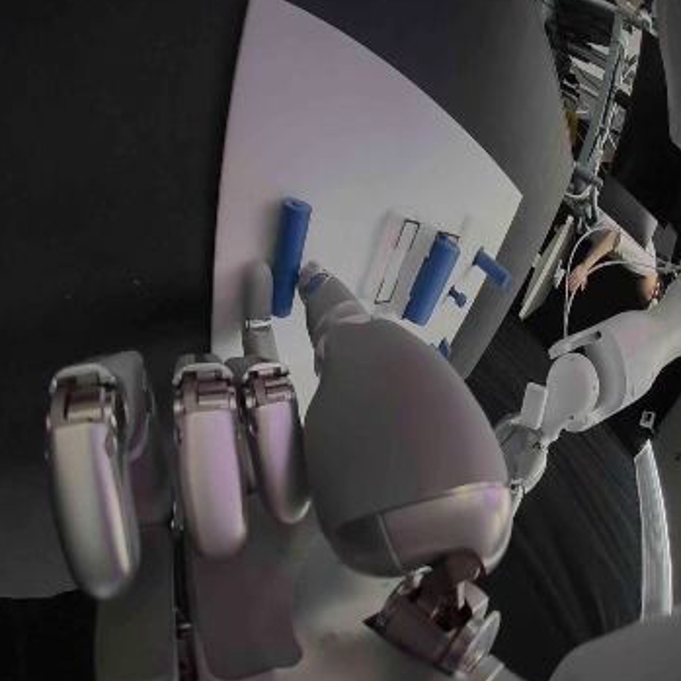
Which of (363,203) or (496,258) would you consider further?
(496,258)

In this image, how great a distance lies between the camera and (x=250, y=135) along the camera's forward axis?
0.091 meters

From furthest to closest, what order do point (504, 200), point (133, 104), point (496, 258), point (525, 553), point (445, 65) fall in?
point (525, 553)
point (496, 258)
point (504, 200)
point (445, 65)
point (133, 104)

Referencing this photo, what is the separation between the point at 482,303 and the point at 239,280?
451 mm

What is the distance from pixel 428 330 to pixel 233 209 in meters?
0.263

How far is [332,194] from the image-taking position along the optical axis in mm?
133

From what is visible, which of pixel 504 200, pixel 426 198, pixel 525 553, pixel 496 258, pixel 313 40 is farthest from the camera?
pixel 525 553

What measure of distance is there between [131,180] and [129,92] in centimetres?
2.7

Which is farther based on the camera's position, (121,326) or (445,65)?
(445,65)

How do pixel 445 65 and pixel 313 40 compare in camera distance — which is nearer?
pixel 313 40

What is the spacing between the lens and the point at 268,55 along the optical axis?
0.076 metres

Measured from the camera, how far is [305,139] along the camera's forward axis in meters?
0.107

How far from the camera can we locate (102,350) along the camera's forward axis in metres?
0.096

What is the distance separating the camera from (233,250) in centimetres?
11.4

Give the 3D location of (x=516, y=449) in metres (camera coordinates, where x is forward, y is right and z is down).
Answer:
(0.354, 0.279, 0.139)

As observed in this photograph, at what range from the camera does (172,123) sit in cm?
7.2

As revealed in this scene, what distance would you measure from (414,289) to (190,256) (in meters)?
0.165

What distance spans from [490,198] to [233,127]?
27.1 cm

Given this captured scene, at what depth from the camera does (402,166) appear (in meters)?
0.153

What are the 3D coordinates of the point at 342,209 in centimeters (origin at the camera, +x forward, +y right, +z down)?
(14.3, 0.2, -6.0)

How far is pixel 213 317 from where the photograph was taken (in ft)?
0.414

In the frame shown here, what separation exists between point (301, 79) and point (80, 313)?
0.426ft

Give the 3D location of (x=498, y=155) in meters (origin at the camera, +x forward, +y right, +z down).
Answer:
(0.222, 0.169, -0.153)
